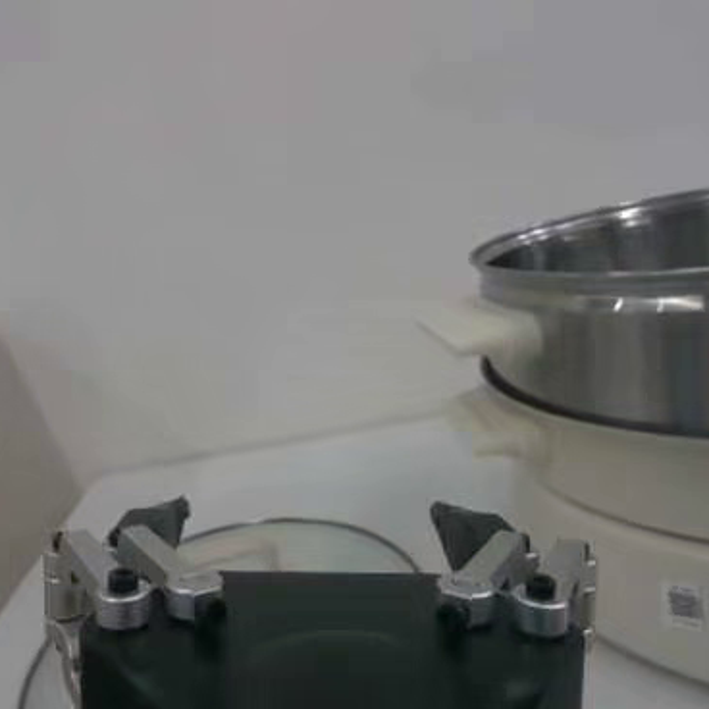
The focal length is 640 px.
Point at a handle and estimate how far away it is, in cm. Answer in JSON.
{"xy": [503, 434], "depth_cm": 35.1}
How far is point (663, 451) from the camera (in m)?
0.286
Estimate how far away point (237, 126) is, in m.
0.666
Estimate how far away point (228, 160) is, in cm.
67.5
